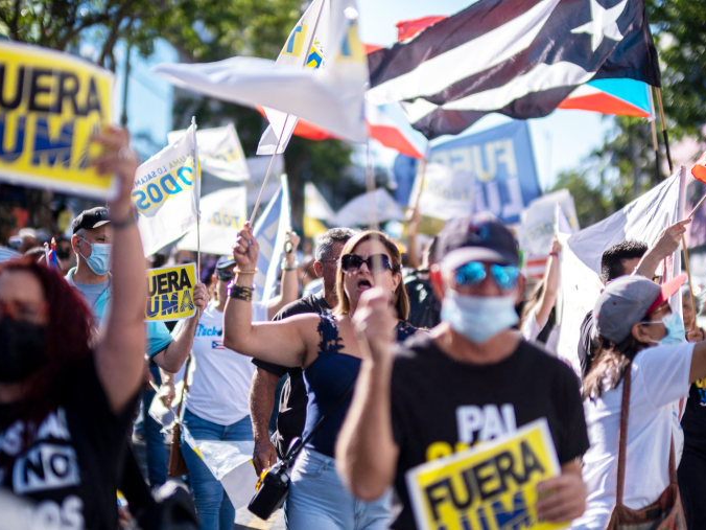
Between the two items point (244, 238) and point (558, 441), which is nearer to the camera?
point (558, 441)

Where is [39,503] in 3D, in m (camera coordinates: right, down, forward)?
(-0.85, 0.65, 2.21)

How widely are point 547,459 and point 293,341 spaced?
1480 mm

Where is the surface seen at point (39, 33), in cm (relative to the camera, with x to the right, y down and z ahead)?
(-585, -430, 1519)

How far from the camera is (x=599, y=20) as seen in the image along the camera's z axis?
5640 millimetres

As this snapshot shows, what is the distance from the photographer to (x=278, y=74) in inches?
108

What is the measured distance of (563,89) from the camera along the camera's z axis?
5656 mm

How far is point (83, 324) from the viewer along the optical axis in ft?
8.26

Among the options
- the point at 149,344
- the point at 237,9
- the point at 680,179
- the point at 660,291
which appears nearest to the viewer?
the point at 660,291

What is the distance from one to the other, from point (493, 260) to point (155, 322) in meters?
2.75

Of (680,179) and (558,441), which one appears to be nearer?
(558,441)

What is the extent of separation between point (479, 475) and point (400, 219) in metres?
16.8

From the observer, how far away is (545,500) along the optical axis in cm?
244

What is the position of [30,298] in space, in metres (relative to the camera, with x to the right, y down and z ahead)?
(-0.95, 0.10, 2.40)

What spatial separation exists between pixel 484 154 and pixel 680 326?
973 centimetres

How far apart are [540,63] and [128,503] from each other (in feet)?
14.0

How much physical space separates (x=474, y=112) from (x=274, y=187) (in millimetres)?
12227

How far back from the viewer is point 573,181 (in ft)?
192

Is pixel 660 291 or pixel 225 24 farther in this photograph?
pixel 225 24

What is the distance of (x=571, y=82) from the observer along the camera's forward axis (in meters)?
5.60

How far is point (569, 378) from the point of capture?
262cm

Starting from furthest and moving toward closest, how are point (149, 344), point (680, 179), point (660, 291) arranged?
point (680, 179) > point (149, 344) > point (660, 291)

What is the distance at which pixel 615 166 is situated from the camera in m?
30.6
